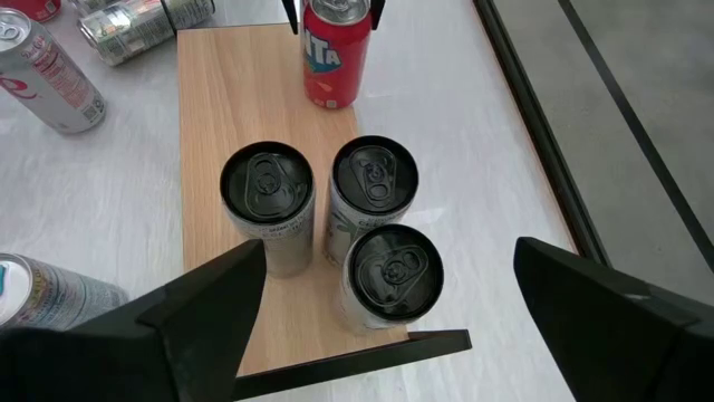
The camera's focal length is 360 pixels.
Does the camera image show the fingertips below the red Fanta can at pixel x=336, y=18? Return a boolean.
true

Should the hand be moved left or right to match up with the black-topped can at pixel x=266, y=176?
left

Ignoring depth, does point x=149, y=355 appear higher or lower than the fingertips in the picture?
lower

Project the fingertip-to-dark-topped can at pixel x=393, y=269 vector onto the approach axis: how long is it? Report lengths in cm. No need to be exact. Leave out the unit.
8

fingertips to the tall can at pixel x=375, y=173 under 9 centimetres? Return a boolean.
false

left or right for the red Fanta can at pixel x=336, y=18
left

